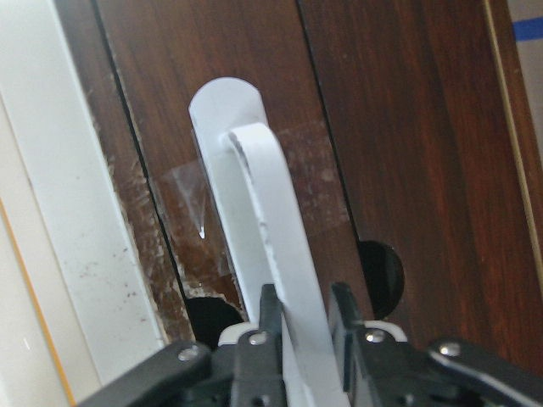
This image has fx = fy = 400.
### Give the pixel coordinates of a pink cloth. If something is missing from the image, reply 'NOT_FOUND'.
NOT_FOUND

### Along the camera's depth axis, how much farther is the point at (513, 262) than the point at (188, 224)?
0.047 m.

